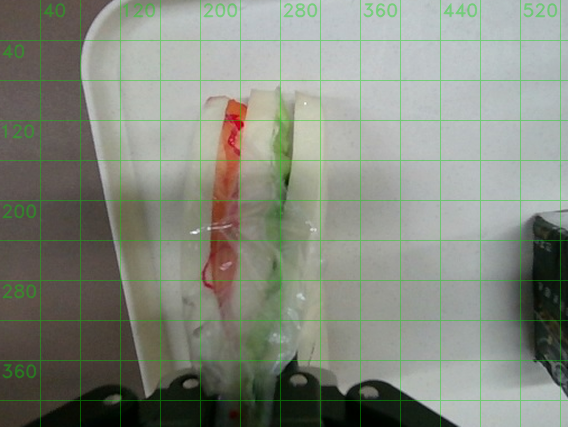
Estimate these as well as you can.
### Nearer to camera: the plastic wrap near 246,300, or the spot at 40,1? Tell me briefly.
The plastic wrap near 246,300, it seems.

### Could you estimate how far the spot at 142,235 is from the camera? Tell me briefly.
The depth is 0.211m.

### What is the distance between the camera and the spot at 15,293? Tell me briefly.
Close to 0.227m.

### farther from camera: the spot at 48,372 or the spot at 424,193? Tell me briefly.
The spot at 48,372, by depth.

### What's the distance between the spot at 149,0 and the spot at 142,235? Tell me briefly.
Approximately 0.105m.

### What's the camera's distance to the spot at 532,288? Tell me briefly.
I'd estimate 0.194m.

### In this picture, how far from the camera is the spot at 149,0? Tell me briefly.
I'd estimate 0.191m.

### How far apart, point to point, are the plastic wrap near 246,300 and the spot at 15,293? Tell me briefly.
They're about 0.155m apart.

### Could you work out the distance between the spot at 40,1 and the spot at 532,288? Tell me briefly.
About 0.258m.

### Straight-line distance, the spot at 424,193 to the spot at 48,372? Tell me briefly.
approx 0.209m

